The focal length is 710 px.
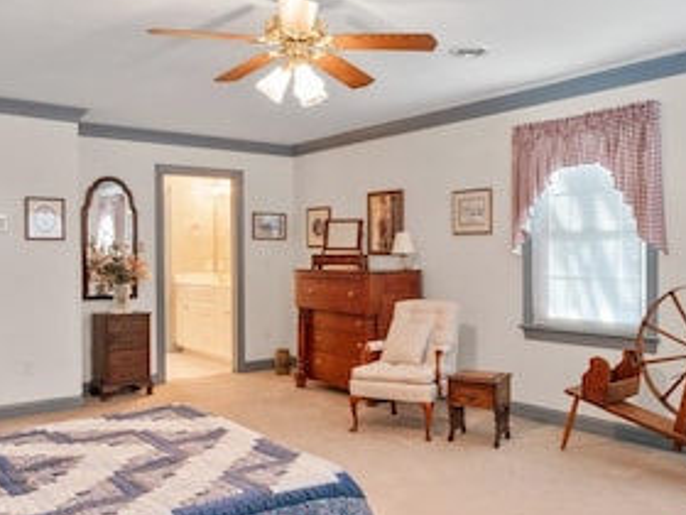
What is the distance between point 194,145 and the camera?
23.6 ft

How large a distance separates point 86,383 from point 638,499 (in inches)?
192

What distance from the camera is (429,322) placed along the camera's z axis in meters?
5.46

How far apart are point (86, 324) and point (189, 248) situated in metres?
3.18

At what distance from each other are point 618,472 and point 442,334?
67.9 inches

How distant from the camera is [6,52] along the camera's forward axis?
4375mm

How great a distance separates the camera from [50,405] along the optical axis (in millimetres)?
5870

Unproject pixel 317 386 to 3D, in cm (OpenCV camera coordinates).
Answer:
(-22, 124, 681)

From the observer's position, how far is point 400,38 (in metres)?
2.90

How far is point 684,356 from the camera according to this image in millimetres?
4088

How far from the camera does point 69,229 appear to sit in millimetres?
5947

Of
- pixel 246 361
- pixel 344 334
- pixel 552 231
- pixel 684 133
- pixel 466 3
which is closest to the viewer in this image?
pixel 466 3

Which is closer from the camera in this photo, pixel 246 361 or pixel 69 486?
pixel 69 486

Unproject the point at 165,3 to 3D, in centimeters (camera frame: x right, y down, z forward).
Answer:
(-84, -121, 349)

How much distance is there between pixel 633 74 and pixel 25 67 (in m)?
3.94

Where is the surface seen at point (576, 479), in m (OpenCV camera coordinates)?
(1.33, 1.26, 3.91)

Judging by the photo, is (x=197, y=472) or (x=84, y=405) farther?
(x=84, y=405)

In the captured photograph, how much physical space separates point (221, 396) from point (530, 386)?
108 inches

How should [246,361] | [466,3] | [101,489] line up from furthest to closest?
[246,361]
[466,3]
[101,489]

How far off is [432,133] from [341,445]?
285cm

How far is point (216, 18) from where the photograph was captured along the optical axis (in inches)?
145

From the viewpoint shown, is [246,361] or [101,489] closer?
[101,489]

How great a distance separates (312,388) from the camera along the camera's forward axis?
671 cm
